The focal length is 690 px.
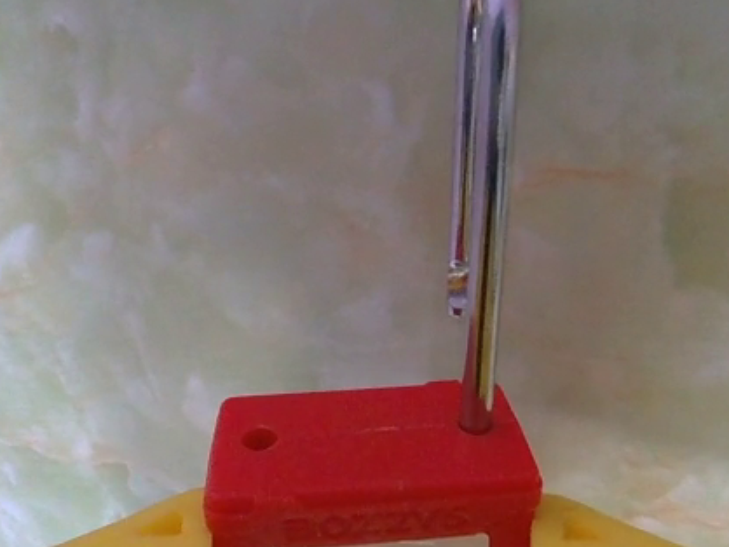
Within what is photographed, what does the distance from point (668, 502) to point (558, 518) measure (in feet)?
0.12

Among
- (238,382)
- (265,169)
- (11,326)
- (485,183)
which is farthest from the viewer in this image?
(11,326)

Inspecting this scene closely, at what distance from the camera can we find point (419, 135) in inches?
4.05

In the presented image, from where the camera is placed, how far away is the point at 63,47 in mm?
132

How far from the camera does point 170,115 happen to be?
0.12 metres

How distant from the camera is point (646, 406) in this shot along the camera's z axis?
102mm

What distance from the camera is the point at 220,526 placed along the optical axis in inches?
2.90

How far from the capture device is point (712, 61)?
81 millimetres

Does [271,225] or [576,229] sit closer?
[576,229]

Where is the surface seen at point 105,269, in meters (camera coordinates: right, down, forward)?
(-0.057, -0.001, 0.152)

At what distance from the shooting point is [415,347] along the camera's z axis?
11.8cm

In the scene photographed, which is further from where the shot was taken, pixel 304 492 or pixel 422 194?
pixel 422 194

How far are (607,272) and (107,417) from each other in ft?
0.43

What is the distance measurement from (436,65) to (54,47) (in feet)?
0.26

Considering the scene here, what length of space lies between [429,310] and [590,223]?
1.21 inches

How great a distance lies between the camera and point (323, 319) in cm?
12.6

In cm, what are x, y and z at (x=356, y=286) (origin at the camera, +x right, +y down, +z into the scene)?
(-0.1, 0.2, 11.9)

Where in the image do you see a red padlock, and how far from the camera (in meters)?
(374, 514), 0.075 meters
